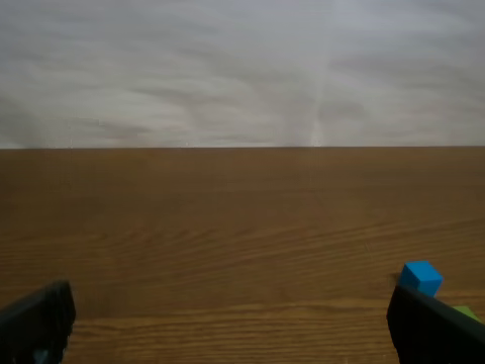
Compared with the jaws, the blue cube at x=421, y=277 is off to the right.
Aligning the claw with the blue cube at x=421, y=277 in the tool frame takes 18.3 cm right and 15.6 cm down.
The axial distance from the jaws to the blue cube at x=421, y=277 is 19.0 cm.
